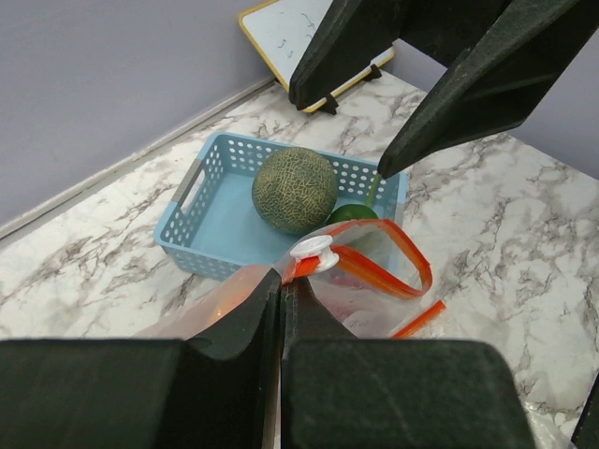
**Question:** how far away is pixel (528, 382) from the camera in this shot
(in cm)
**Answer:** 44.4

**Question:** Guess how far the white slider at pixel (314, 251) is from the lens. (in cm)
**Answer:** 12.8

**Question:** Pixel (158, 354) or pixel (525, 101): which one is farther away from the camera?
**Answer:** pixel (525, 101)

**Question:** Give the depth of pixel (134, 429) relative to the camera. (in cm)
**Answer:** 2.9

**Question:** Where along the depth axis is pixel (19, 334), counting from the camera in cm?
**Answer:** 45.3

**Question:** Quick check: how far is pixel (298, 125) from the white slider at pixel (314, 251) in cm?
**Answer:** 60.2

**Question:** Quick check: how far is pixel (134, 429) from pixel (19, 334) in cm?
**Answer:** 55.7

